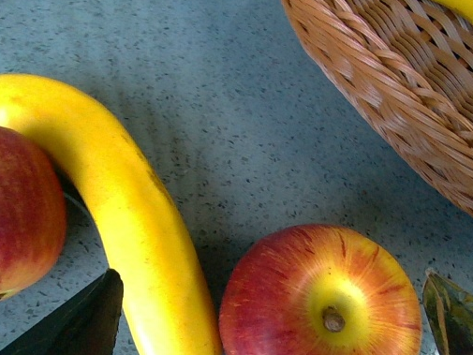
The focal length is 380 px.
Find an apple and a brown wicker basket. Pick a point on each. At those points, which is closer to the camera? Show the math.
Apple: at (321, 326), depth: about 12.5 cm
Brown wicker basket: at (466, 125), depth: about 15.8 cm
Comparison: 12.5 < 15.8
Closer to the camera: apple
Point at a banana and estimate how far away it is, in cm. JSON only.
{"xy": [169, 311], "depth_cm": 14.5}
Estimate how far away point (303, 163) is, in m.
0.222
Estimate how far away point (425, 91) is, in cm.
16.2
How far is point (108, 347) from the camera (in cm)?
9.1
